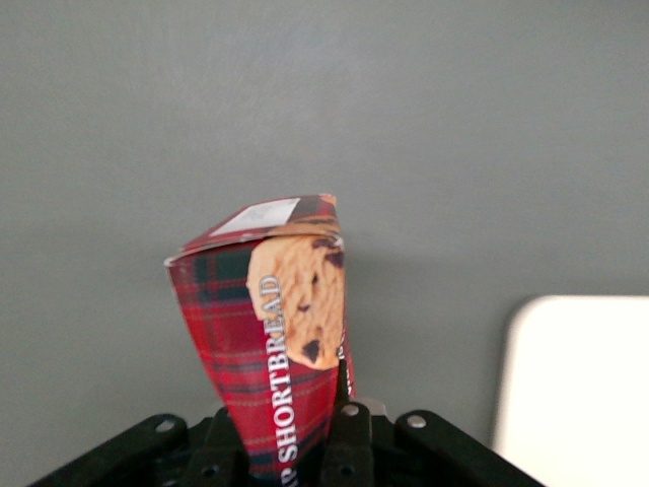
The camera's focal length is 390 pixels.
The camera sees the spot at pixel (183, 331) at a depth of 0.25 m.
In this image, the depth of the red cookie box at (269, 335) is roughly 0.08 m.
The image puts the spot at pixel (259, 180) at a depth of 0.24 m.
